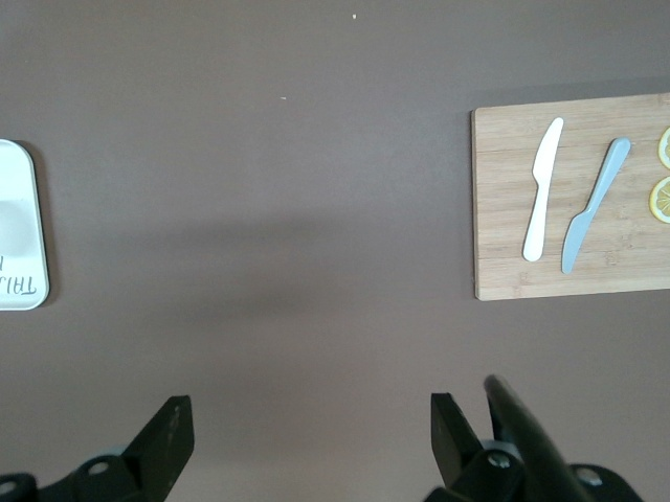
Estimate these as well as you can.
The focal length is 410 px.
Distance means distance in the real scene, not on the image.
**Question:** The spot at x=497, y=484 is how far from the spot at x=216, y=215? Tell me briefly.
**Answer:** Straight line: 47.7 centimeters.

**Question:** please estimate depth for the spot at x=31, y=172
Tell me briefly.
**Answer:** 50.9 centimeters from the camera.

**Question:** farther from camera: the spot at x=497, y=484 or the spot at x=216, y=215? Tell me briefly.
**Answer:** Farther: the spot at x=216, y=215

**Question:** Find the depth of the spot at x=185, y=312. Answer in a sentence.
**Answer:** I'd say 54.0 centimeters.

